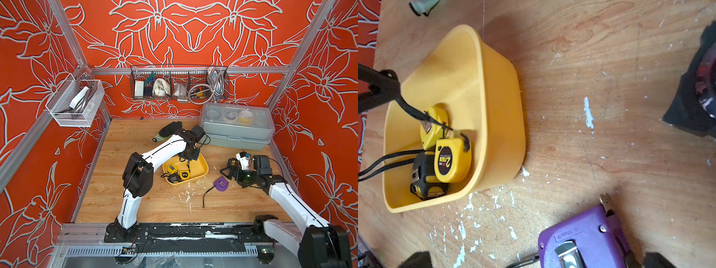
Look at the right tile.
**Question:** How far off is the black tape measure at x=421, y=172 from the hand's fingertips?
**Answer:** 26.2 centimeters

